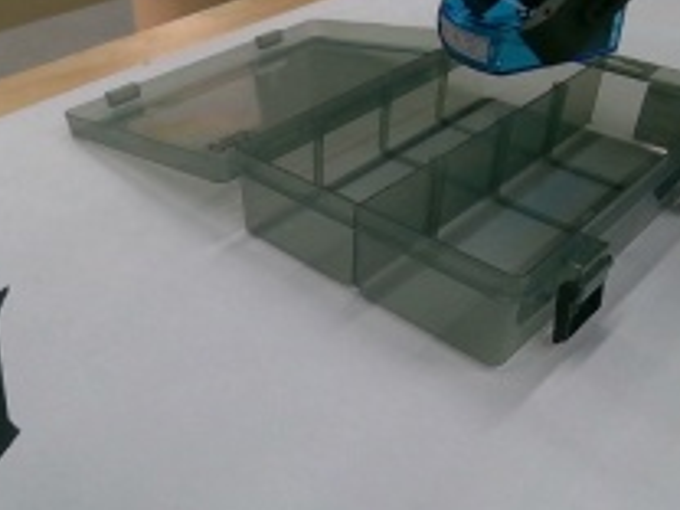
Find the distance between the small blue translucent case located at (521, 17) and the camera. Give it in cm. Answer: 28.0 cm
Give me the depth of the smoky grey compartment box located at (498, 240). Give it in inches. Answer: 12.2 in
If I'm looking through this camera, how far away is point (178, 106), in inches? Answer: 16.0 in
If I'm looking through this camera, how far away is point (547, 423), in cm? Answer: 23.2 cm
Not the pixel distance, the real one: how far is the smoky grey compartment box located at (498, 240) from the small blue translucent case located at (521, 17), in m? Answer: 0.089 m
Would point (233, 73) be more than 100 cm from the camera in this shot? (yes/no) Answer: no
